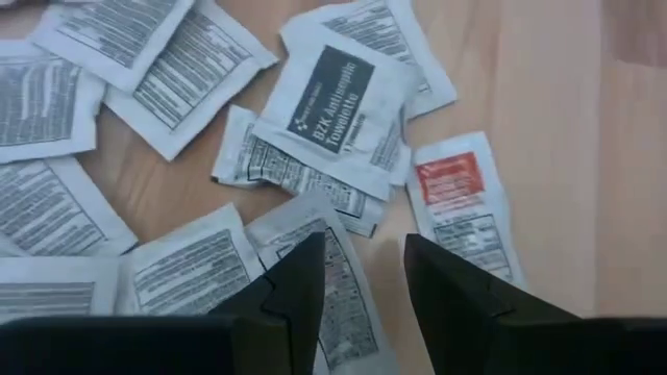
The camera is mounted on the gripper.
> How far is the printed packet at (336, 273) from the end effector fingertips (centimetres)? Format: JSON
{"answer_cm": 1.5}
